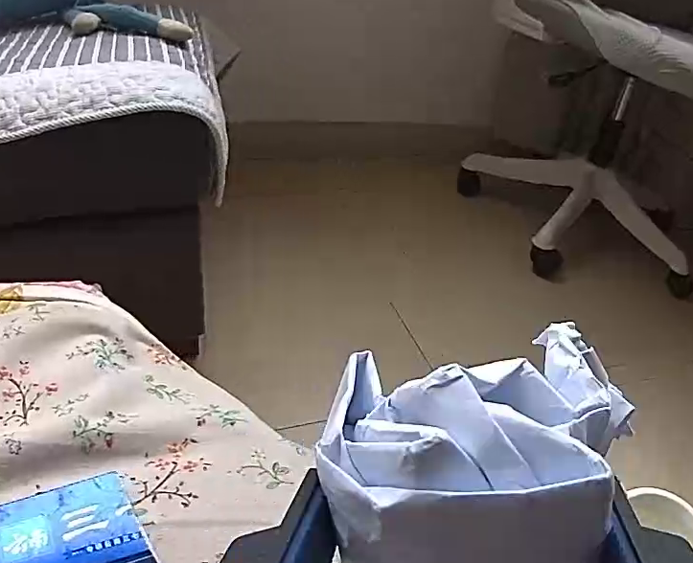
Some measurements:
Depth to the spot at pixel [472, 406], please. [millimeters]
The depth of the spot at pixel [472, 406] is 94 mm.
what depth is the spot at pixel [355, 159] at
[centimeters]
The spot at pixel [355, 159] has a depth from the camera of 137.2 cm.
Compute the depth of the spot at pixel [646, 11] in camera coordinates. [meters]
The spot at pixel [646, 11] is at a depth of 1.086 m.
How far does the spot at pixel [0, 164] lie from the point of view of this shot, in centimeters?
The distance from the camera to the spot at pixel [0, 164] is 51.9 cm.
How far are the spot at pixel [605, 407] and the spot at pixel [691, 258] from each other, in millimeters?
The segment joining the spot at pixel [605, 407] and the spot at pixel [691, 258] has a length of 1397 mm.
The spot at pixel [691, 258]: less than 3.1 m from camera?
Yes
